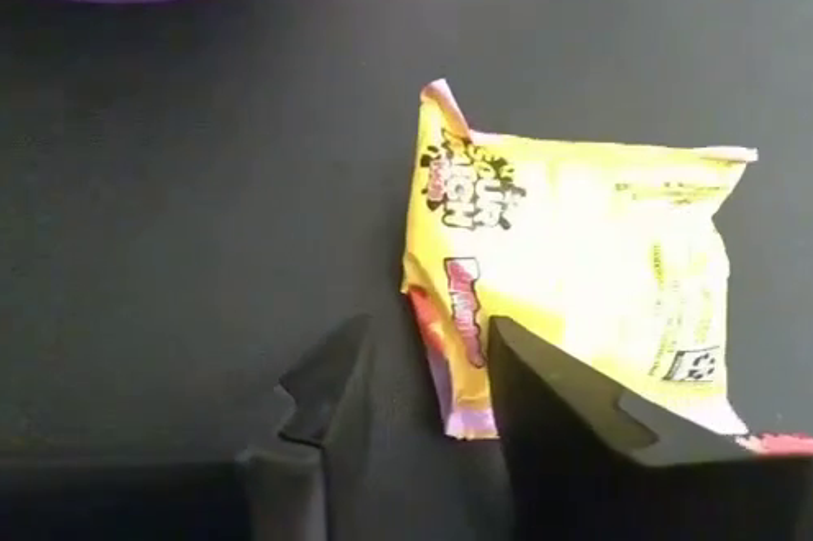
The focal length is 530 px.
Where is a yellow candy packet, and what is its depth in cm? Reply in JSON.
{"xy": [566, 238], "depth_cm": 10.4}
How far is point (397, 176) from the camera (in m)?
0.13
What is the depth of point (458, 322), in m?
0.10
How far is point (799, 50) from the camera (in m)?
0.18
